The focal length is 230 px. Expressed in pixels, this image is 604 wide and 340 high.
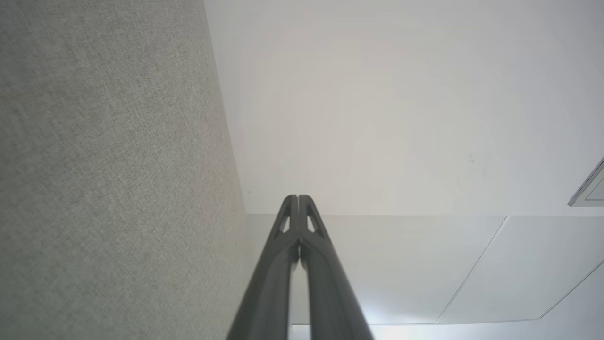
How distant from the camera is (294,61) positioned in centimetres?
54.3

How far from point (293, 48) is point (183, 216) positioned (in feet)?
1.450

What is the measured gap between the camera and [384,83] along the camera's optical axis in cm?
55.4

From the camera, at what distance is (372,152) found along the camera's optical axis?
652mm

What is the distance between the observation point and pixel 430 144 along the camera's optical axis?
0.601 metres

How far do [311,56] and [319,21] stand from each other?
0.073 m

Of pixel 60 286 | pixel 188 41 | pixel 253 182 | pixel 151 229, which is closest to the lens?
pixel 60 286

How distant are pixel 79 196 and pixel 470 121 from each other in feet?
2.295

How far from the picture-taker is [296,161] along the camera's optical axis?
690mm

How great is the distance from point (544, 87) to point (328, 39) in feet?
1.659

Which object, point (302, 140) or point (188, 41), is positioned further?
point (302, 140)

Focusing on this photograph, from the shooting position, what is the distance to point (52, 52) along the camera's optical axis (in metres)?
0.113

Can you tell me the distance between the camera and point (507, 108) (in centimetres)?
53.0

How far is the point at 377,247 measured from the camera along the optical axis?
833 mm

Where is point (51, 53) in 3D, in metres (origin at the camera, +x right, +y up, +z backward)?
(-0.130, 0.056, -0.113)

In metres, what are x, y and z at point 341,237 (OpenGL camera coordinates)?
(0.149, -0.276, -0.833)

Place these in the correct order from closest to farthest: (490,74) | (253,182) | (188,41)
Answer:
1. (188,41)
2. (490,74)
3. (253,182)

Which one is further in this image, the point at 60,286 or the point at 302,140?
the point at 302,140

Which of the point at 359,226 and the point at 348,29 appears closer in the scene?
the point at 348,29

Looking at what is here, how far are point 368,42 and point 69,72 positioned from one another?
1.726 ft

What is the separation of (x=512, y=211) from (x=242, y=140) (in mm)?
846

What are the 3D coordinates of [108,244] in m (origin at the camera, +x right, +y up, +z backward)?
(-0.127, -0.056, -0.149)

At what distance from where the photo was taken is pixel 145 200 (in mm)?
181
